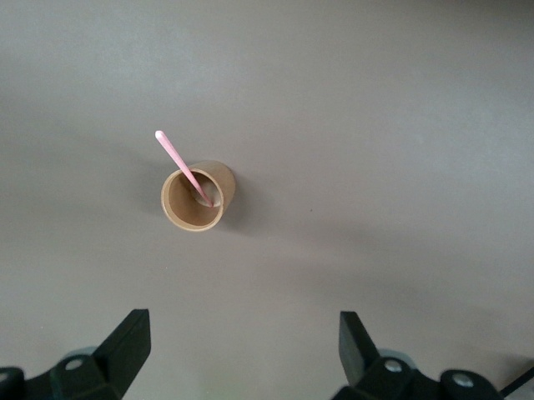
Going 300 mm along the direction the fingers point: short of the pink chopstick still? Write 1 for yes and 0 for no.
0
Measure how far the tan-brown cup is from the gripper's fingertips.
314 mm
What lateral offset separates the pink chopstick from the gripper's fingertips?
89 mm to the left
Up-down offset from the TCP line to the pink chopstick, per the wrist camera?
100 mm up
